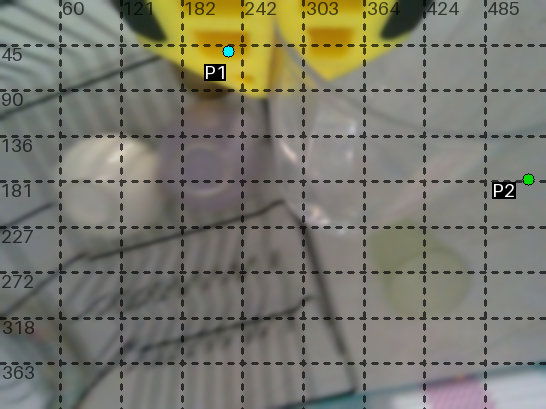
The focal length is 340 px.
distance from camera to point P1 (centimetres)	7.1
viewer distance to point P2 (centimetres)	39.9
